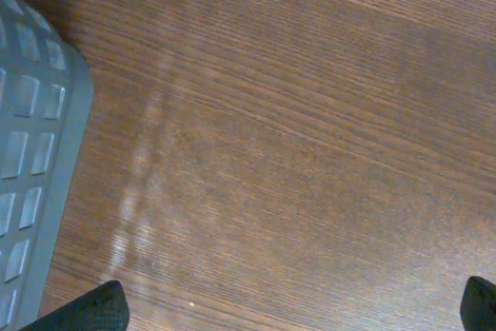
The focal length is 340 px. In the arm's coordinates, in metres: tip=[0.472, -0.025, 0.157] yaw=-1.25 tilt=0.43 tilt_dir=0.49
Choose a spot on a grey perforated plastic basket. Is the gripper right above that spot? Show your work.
Grey perforated plastic basket: pixel (25, 80)
Going straight down, the gripper lands at: (311, 213)
Error right in the image ≈ -0.153 m
Error up in the image ≈ 0.081 m
Image right, in the arm's axes = (cos(yaw), sin(yaw)) = (cos(-1.25), sin(-1.25)) = (0.315, -0.949)
Image up, in the arm's axes = (-sin(yaw), cos(yaw)) = (0.949, 0.315)
Move = error right · image right + error up · image up = -0.153 · (0.315, -0.949) + 0.081 · (0.949, 0.315) = (0.029, 0.171) m
New position = tip + move = (0.472, -0.025) + (0.029, 0.171) = (0.501, 0.146) m
Distance to move = √(0.029² + 0.171²) = 0.173 m
Lined up (within 0.02 m)? 0.173 ≥ 0.02, so no
